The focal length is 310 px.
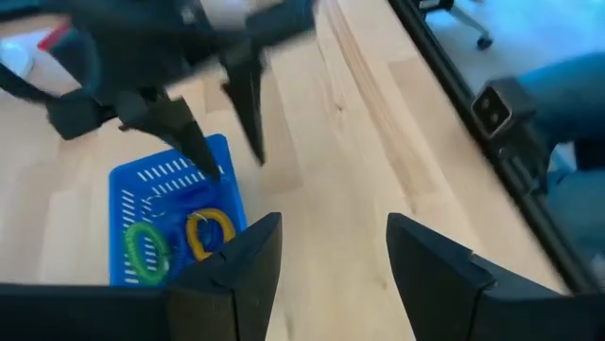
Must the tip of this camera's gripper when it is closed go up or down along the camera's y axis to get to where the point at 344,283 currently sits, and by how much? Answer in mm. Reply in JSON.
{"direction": "down", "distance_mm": 81}

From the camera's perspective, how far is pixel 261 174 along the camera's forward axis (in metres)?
0.34

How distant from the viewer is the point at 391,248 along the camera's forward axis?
0.330 ft

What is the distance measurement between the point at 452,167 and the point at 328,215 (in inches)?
5.56

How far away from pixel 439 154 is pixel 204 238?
261 mm

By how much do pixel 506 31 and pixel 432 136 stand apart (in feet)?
5.11

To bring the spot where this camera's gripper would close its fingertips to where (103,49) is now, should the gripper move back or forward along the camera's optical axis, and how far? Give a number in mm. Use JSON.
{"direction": "forward", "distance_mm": 49}

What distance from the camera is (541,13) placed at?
151.4cm

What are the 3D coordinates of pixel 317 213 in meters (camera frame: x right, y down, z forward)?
(0.012, 0.041, 0.311)

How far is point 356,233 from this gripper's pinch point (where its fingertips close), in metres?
0.20

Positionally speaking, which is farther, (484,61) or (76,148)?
(484,61)

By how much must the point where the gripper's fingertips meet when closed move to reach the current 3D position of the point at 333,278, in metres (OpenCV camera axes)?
(0.015, 0.078, 0.171)

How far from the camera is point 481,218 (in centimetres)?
29.4

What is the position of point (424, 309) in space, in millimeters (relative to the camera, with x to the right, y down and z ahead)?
(31, 35, 79)

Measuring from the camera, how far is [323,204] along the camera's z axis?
0.32 metres

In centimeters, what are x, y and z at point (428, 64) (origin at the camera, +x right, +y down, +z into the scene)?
(15.9, -14.0, 39.3)

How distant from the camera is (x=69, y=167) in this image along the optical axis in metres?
0.36

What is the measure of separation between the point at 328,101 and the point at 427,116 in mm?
118

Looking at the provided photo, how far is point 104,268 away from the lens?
0.30 meters

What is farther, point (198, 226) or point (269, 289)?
point (198, 226)

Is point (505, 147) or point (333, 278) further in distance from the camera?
point (505, 147)

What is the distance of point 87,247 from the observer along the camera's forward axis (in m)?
0.32

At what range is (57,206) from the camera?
34.2 centimetres

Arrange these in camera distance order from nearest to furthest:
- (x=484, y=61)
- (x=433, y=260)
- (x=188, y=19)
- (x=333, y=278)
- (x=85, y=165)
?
(x=433, y=260)
(x=188, y=19)
(x=333, y=278)
(x=85, y=165)
(x=484, y=61)

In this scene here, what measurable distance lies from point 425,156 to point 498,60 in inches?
55.37

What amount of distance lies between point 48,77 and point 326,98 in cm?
41.0

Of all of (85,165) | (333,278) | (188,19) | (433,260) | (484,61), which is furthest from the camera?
(484,61)
